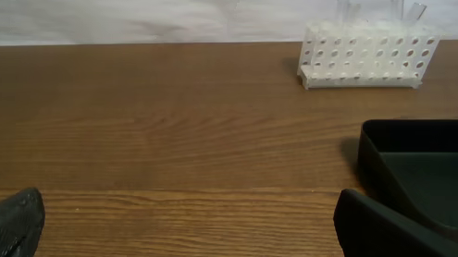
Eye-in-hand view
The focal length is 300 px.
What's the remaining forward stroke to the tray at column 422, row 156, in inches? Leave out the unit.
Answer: 8.6
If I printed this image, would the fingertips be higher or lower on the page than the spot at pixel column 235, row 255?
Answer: higher
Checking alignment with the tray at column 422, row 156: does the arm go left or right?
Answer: right
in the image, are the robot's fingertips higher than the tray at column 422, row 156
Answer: no
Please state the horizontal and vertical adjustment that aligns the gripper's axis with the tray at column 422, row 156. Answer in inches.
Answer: right 10.0; down 5.4
